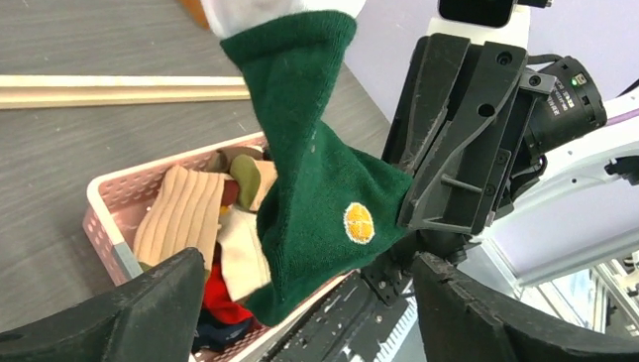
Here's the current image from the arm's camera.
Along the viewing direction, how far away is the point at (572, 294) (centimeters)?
107.6cm
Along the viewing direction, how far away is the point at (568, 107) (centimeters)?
28.7cm
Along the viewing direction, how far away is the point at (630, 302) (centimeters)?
123.9cm
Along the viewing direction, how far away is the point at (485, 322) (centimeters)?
8.3cm
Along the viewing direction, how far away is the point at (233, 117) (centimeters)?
65.0cm
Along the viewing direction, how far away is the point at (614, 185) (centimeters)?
78.5cm
